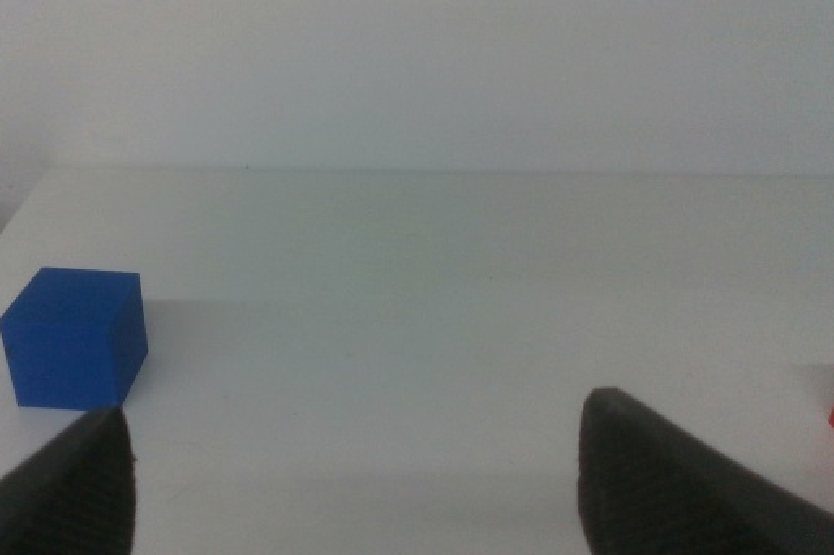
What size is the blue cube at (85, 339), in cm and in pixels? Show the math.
True size ≈ 7.4 cm
Edge pixels: (1, 334), (147, 343)
Size in the image = √((147 - 1)² + (343 - 334)²) = 146 px
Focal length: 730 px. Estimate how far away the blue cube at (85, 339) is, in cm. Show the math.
Distance = focal length · true size / size in the image = 730 · 7.4 / 146 = 37.0 cm
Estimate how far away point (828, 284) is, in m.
0.482
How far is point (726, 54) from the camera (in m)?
0.588
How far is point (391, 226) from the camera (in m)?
0.548
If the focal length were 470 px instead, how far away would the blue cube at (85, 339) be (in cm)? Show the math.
Distance = focal length · true size / size in the image = 470 · 7.4 / 146 = 23.8 cm
